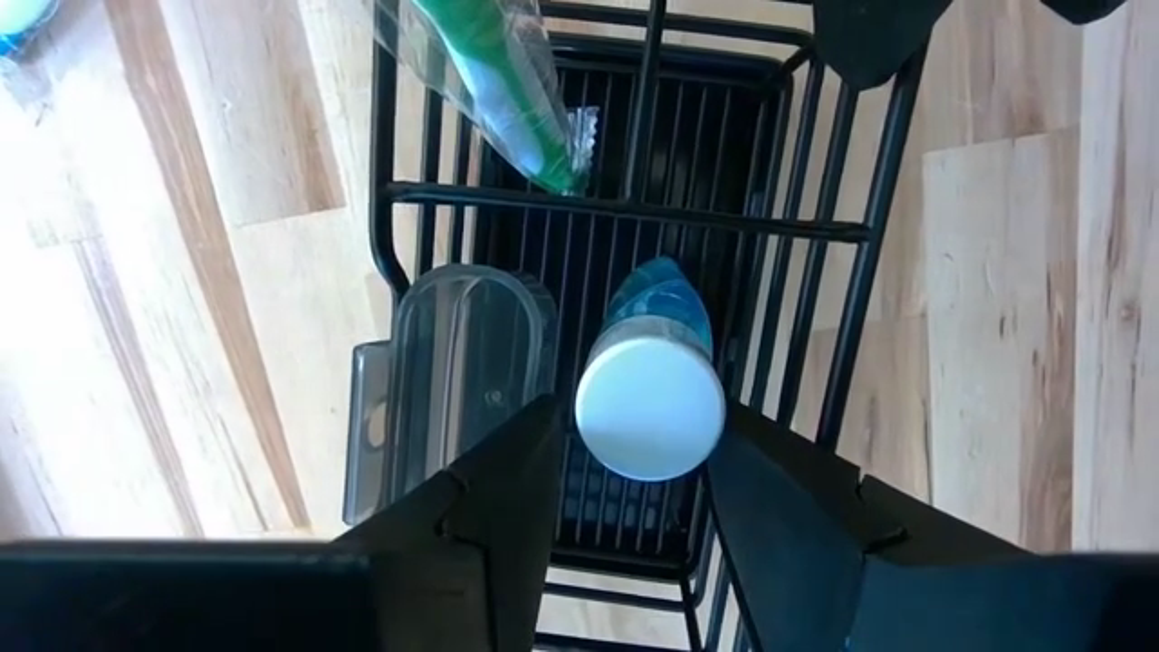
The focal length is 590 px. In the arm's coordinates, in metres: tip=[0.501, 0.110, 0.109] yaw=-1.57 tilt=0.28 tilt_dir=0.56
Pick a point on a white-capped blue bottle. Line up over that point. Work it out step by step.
White-capped blue bottle: pixel (647, 392)
Where the gripper would land: (637, 433)
Offset right in the picture: about 0.003 m
Offset up in the picture: about 0.013 m
Picture right, in the arm's axes = (cos(yaw), sin(yaw)) = (cos(-1.57), sin(-1.57)) = (0.001, -1.000)
Picture up, in the arm's axes = (-sin(yaw), cos(yaw)) = (1.000, 0.001)
Move = offset right * picture right + offset up * picture up = 0.003 * (0.001, -1.000) + 0.013 * (1.000, 0.001) = (0.013, -0.003) m
Goal = tip + move = (0.501, 0.110) + (0.013, -0.003) = (0.514, 0.107) m
Length of the move = sqrt(0.013^2 + (-0.003)^2) = 0.013 m
Lined up before moving (within 0.02 m)? 0.013 < 0.02, so yes
